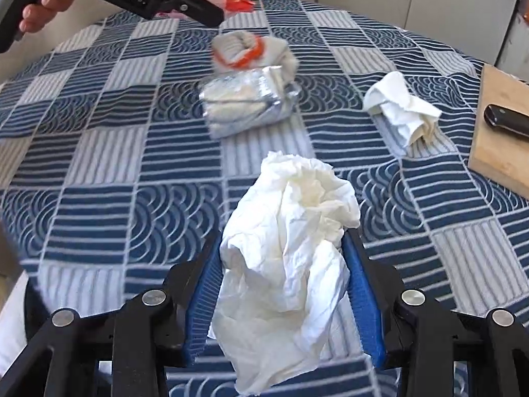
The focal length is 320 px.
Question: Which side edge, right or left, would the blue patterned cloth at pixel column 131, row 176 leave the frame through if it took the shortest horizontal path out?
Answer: left

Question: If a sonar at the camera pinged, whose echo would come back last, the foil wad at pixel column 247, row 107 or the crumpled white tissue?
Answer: the foil wad

